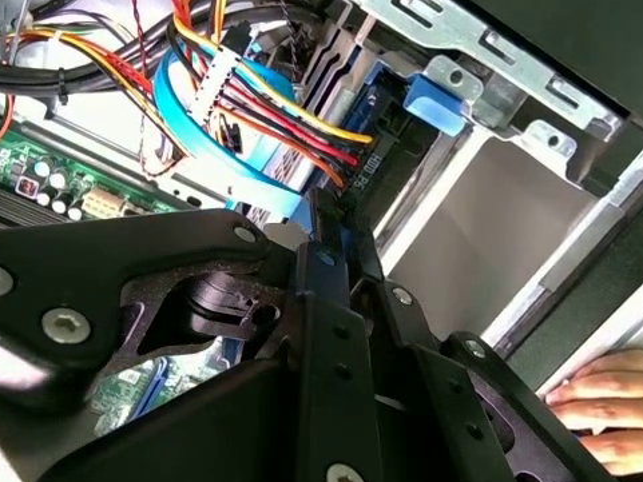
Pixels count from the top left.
- depth order the spot at pixel column 634, row 79 vs the green motherboard @ column 19, row 186 - farther: the green motherboard @ column 19, row 186
- depth order the spot at pixel column 18, row 190 vs the spot at pixel column 395, row 171 - farther: the spot at pixel column 18, row 190
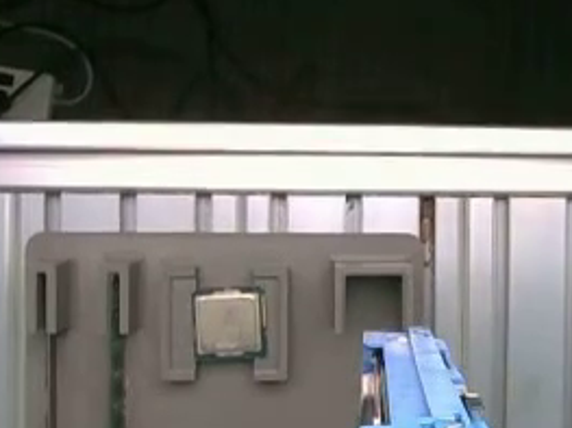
- depth order the spot at pixel column 429, row 387 vs the processor chip @ column 227, row 320 - farther: the processor chip @ column 227, row 320
- depth order the spot at pixel column 255, row 92 vs the grey parts fixture @ column 153, row 420 - farther: the spot at pixel column 255, row 92
